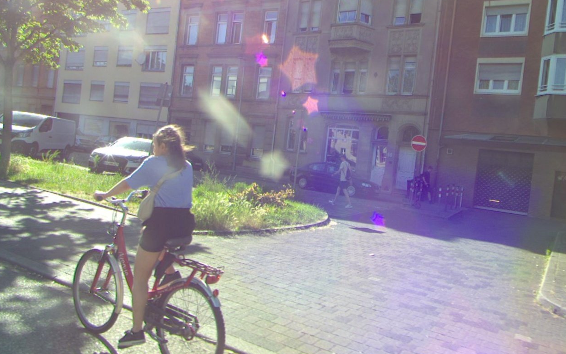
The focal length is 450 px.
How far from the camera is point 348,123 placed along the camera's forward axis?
2547 cm

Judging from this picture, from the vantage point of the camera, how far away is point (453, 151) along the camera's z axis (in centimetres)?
2175

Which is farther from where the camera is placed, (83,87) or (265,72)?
(83,87)

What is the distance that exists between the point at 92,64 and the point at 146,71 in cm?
638

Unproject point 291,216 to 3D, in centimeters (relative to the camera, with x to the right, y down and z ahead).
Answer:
(23, 92, 1100)

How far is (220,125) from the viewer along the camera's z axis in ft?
103

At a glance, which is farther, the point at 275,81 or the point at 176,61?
the point at 176,61

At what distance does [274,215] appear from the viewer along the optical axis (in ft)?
34.5

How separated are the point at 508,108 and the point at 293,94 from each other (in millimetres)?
12679

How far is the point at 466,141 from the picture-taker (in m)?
19.8

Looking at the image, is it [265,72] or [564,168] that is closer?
[564,168]

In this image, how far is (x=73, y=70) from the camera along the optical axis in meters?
40.0

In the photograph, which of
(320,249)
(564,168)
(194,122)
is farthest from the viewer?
(194,122)

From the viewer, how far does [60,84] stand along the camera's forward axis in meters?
40.8

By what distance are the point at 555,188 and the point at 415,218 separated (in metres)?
9.20

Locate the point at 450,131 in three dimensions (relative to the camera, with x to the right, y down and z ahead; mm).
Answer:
(8406, -2180, 21858)

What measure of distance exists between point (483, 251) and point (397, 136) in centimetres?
1466

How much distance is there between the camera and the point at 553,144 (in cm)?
1797

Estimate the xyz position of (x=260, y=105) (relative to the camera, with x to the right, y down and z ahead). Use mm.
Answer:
(-1388, -4493, 29396)

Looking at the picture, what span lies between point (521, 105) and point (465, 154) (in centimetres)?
334

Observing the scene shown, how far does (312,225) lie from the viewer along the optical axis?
411 inches

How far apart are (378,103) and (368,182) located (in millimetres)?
5443

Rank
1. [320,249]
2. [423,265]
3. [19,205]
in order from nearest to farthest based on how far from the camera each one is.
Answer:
[423,265] → [320,249] → [19,205]
